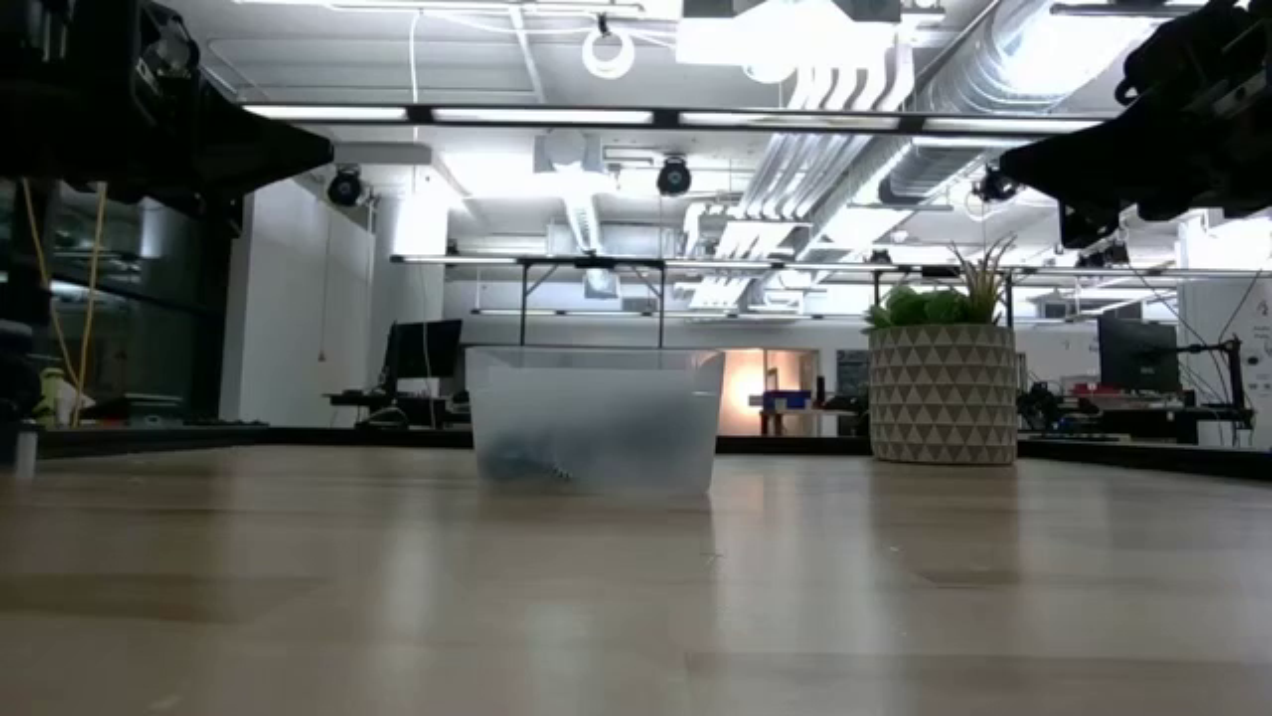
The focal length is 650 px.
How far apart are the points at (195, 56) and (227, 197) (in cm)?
10.0
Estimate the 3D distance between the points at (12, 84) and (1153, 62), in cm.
66.0
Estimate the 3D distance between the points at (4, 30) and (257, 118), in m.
0.131
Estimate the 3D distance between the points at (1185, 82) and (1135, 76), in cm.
3.9
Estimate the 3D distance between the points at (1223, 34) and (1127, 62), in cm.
6.0
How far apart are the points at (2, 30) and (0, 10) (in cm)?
1.1
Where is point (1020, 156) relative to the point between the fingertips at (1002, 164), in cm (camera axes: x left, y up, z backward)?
-0.7, 0.3, 0.7
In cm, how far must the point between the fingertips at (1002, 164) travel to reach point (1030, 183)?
2.2
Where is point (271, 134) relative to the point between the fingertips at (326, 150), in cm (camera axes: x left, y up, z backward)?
2.5, 0.3, 2.1
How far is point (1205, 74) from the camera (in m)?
0.362
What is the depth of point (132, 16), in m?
0.318
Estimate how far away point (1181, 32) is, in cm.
36.6
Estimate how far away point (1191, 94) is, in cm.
37.5
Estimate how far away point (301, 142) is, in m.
0.412
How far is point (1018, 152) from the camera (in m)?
0.389
